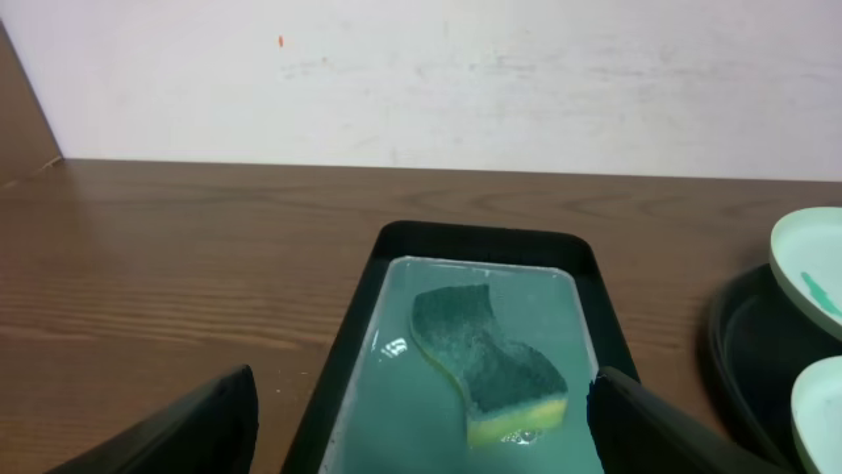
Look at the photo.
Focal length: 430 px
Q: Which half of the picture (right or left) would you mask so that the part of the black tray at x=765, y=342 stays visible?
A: left
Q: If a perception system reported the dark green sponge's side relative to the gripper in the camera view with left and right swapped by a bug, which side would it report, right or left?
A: left
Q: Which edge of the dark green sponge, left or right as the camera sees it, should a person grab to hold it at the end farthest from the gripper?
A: right
